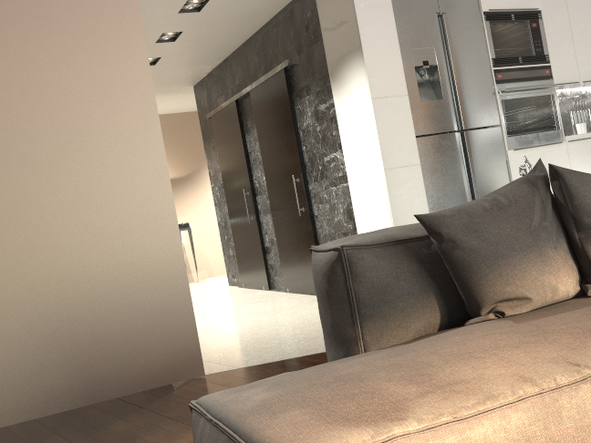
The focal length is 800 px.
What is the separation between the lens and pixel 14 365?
410cm

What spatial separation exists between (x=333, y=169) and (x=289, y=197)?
3.35 feet

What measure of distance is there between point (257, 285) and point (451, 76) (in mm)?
3656

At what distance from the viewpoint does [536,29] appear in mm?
6478

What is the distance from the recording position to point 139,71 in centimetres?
436

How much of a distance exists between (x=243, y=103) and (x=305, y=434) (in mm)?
7007

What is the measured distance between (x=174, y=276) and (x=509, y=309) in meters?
2.60

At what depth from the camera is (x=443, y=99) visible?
5918mm

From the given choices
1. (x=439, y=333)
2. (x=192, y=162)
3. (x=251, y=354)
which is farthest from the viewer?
(x=192, y=162)

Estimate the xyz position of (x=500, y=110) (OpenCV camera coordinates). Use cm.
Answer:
(162, -87, 620)

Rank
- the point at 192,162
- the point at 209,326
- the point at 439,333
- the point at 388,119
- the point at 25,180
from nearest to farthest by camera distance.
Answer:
the point at 439,333, the point at 25,180, the point at 388,119, the point at 209,326, the point at 192,162

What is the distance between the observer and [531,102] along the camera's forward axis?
6.38 metres

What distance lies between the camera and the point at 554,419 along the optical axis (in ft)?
4.89

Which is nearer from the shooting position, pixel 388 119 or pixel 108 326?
pixel 108 326

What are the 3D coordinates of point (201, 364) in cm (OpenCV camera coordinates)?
(-50, 77, 440)

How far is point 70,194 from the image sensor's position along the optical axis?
13.8ft

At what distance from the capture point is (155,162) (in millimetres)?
4367

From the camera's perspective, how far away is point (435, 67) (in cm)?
594

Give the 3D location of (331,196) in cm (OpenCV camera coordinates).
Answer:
(30, -21, 655)

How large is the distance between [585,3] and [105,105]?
15.9ft

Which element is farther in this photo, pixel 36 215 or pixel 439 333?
pixel 36 215

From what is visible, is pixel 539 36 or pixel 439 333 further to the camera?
pixel 539 36

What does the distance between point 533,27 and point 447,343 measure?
522 cm
